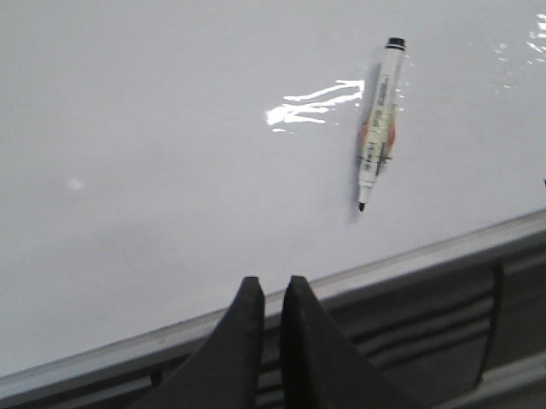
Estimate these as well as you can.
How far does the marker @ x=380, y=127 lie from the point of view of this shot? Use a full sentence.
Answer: The marker @ x=380, y=127 appears at a camera distance of 33.8 cm.
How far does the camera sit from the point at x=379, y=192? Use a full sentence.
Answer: From the viewpoint of this photo, the point at x=379, y=192 is 36.2 cm away.
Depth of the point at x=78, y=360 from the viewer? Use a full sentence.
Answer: The range from the camera to the point at x=78, y=360 is 35.9 cm.
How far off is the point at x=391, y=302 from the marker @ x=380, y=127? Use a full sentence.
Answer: The direct distance between the marker @ x=380, y=127 and the point at x=391, y=302 works out to 21.7 cm.
